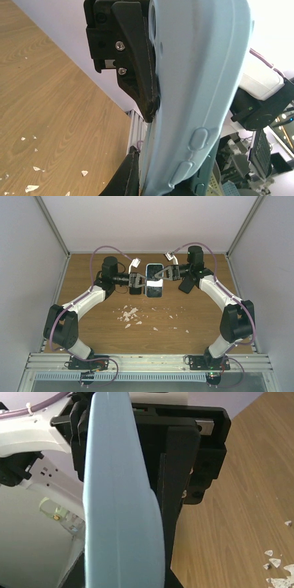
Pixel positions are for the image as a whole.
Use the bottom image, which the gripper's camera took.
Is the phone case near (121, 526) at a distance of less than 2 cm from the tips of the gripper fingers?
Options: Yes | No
No
